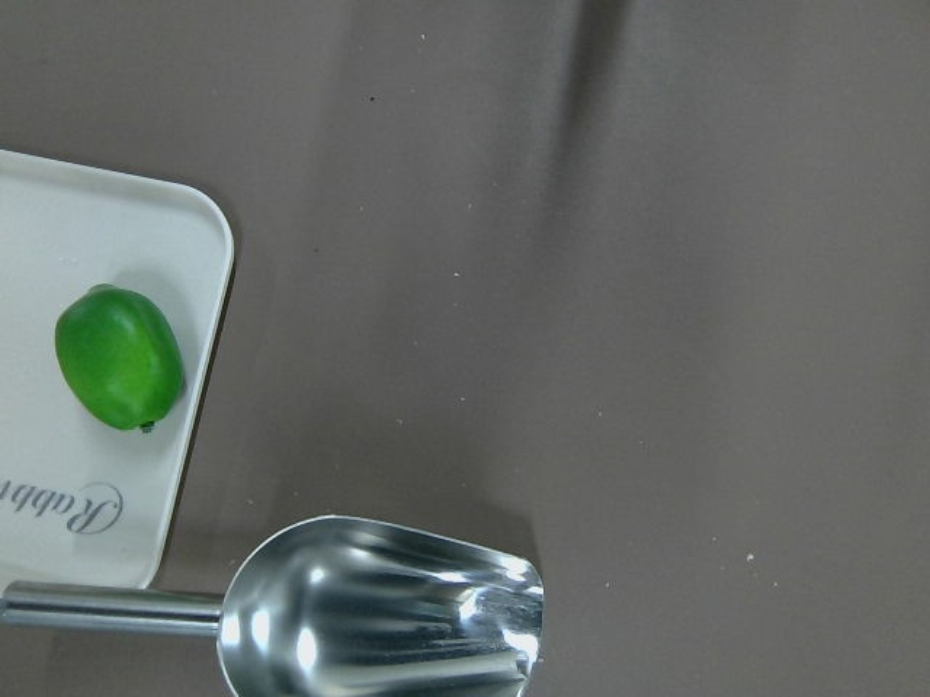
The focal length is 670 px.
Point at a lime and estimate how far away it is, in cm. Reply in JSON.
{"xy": [121, 359], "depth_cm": 30.2}
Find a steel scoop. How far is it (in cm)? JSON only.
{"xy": [385, 612], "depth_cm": 31.8}
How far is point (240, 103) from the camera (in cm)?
35.8
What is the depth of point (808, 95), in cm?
34.4
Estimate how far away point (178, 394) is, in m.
0.341
